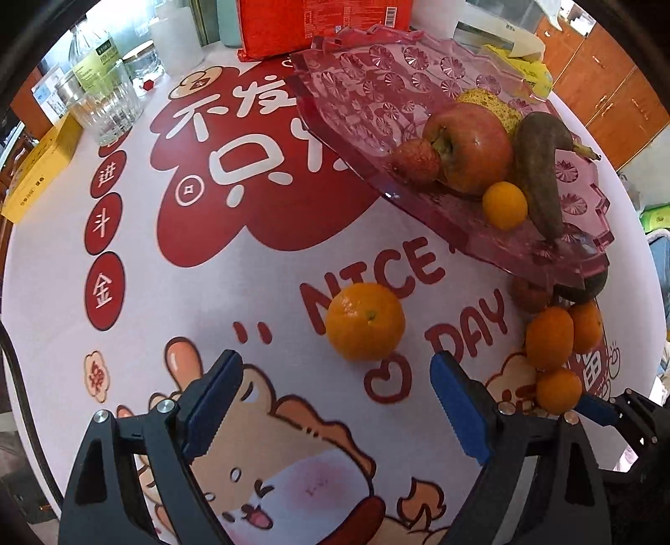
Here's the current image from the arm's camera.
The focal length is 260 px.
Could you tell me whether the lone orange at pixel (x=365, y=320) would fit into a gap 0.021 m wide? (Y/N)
N.
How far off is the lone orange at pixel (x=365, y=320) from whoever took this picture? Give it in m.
Around 0.116 m.
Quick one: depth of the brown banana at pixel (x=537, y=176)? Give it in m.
Around 0.115 m.
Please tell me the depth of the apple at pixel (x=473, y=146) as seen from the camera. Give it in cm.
Around 12.4 cm.
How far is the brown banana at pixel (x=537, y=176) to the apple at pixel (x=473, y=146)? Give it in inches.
Around 1.9 in.
